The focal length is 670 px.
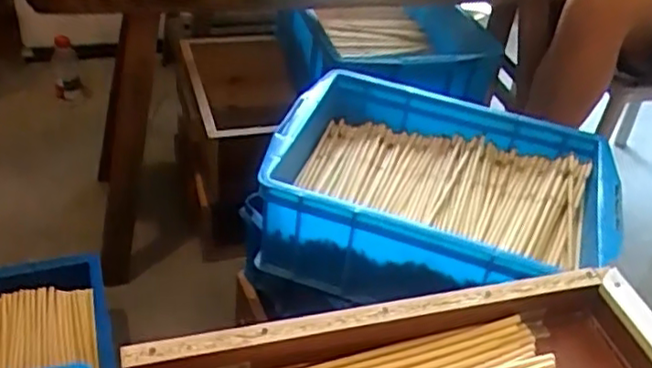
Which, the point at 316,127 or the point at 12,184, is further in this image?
the point at 12,184

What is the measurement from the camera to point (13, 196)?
4.415 ft

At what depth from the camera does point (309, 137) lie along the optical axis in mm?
983

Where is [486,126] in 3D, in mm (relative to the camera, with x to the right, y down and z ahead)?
(227, -81, 945)

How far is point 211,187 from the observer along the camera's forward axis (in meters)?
1.176

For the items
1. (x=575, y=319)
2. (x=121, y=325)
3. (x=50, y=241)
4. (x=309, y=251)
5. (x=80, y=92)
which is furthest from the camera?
(x=80, y=92)

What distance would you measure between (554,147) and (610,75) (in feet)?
0.922

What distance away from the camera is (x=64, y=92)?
1.506m

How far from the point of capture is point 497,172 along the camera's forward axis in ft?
3.007

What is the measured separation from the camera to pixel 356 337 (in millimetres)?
502

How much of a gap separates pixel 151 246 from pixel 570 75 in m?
0.829

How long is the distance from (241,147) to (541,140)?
0.468m

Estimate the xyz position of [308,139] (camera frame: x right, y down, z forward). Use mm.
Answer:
(-26, -65, 979)

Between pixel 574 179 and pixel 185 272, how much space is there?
69.3cm

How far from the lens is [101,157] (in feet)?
4.616

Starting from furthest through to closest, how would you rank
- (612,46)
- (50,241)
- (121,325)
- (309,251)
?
(50,241), (121,325), (612,46), (309,251)

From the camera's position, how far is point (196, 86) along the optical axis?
115.1 centimetres

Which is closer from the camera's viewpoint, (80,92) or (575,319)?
(575,319)

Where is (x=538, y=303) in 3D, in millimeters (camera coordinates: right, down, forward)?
(176, 99, 557)

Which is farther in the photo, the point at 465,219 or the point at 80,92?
the point at 80,92

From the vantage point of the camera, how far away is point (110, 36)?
138.0 cm

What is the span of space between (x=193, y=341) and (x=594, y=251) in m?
0.502

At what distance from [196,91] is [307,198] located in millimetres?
458
